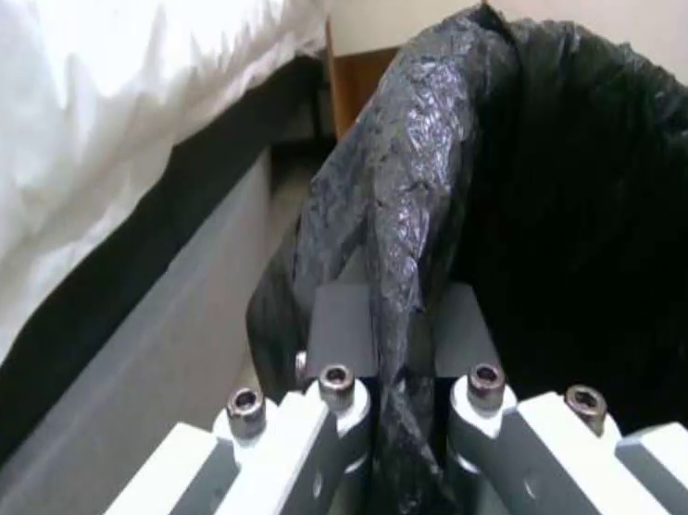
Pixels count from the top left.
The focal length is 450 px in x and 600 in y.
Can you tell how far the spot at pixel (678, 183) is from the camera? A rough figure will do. ~18 centimetres.
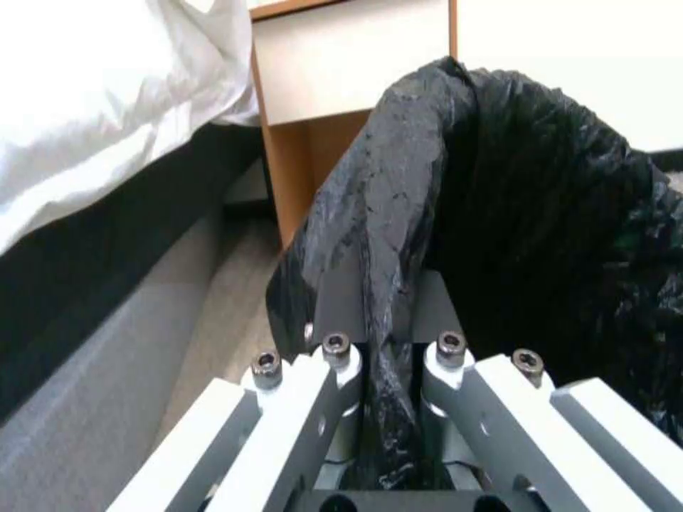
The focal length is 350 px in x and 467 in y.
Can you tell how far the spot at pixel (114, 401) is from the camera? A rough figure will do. ~45 centimetres.
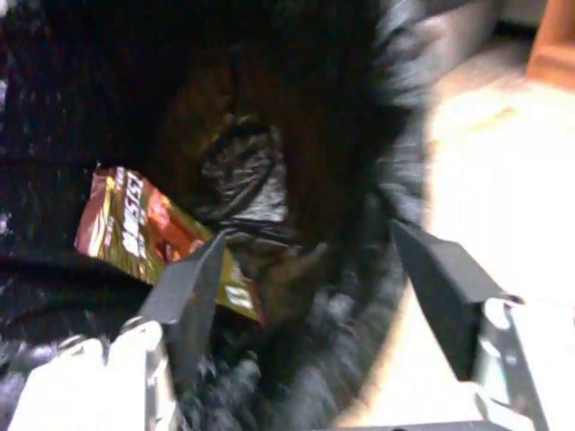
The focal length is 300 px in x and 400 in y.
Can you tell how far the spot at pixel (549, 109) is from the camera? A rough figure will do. ~84 centimetres.
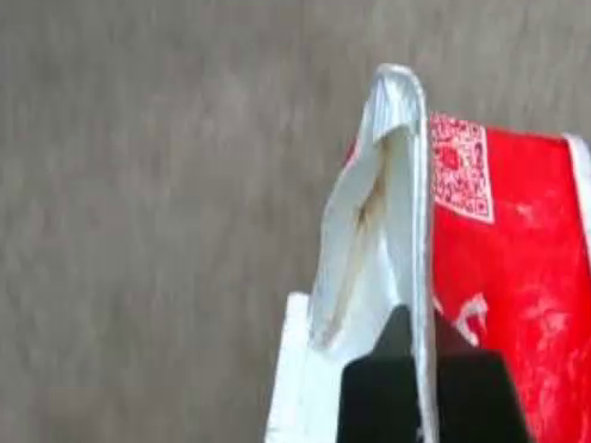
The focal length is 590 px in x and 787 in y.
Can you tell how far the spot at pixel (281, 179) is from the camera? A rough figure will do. ~22 centimetres.
